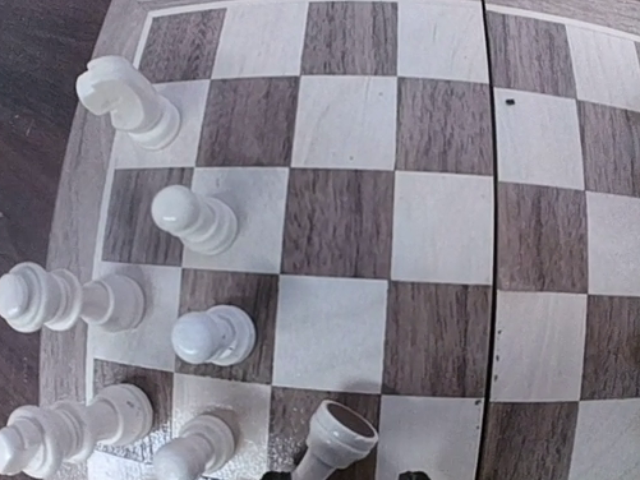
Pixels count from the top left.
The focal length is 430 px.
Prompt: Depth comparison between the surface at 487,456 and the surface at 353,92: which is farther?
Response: surface at 353,92

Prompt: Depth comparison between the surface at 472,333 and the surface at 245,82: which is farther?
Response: surface at 245,82

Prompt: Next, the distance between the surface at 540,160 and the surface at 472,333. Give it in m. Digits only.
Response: 0.055

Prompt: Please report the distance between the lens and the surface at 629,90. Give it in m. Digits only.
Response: 0.115

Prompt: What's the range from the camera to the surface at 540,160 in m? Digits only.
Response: 0.114

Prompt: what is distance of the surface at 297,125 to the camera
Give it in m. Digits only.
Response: 0.125

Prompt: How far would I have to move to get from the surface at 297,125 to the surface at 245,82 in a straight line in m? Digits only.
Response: 0.024

